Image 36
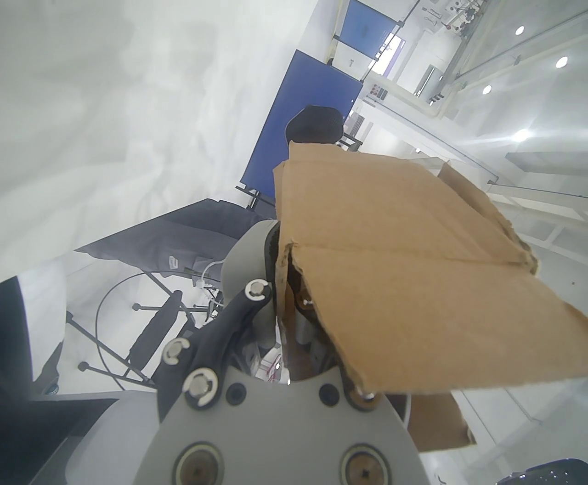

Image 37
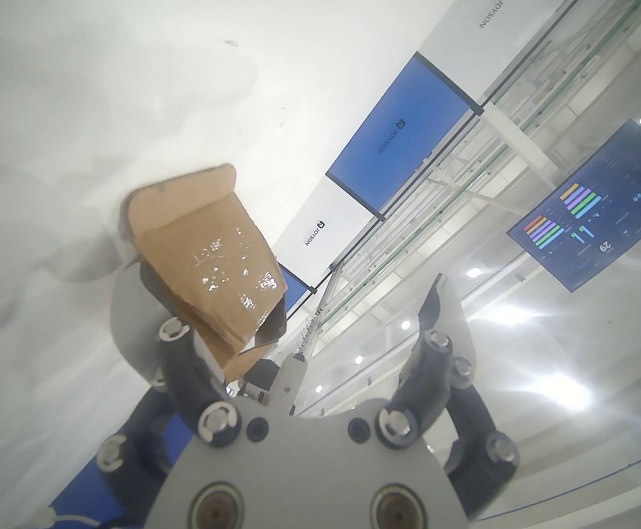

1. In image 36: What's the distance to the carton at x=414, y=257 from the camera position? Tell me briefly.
8.7 centimetres, roughly.
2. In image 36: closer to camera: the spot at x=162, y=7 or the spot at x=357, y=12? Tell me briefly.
The spot at x=162, y=7, I think.
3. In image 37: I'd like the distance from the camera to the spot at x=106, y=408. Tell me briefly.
The depth is 30.1 centimetres.
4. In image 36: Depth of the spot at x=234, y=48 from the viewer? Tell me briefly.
Maybe 24.8 centimetres.
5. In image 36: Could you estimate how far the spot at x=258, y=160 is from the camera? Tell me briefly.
61.9 centimetres, roughly.
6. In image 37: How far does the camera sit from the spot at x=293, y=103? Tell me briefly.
17.0 centimetres from the camera.
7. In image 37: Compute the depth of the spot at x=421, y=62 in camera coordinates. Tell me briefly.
Around 230.1 centimetres.
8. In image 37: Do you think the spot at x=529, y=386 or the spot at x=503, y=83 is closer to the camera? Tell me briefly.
Closer: the spot at x=503, y=83
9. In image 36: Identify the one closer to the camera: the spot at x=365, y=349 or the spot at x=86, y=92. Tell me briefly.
The spot at x=365, y=349 is closer.
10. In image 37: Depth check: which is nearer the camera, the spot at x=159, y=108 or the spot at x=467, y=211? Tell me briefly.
It looks like the spot at x=159, y=108 is nearer.
